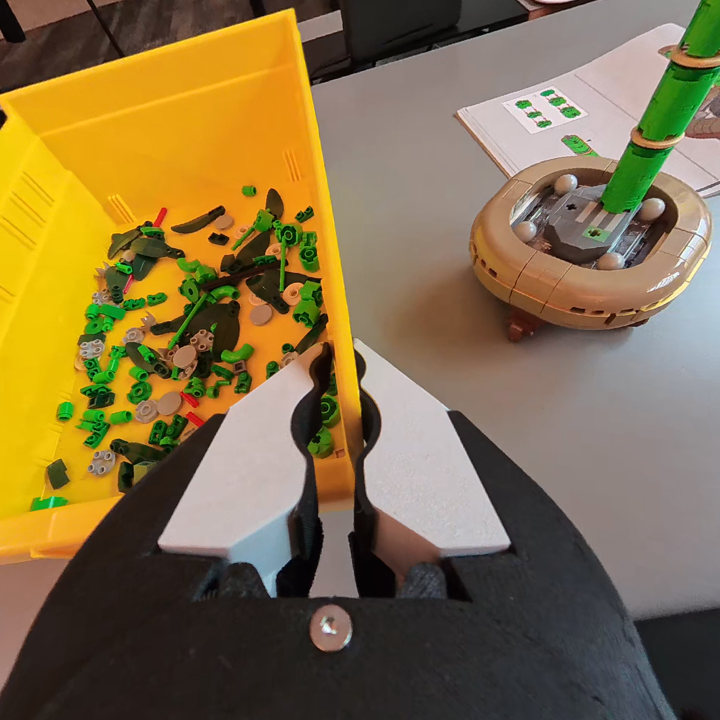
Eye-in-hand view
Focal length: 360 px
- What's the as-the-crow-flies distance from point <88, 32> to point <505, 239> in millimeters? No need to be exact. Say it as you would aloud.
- Four thousand four hundred fifty-nine millimetres.
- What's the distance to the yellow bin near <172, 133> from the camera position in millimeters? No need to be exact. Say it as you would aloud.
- Two hundred seventy-seven millimetres.
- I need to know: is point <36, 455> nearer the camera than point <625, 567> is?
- No.
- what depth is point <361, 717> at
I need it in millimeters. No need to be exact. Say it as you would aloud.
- Forty millimetres.
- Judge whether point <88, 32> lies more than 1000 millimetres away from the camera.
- Yes.
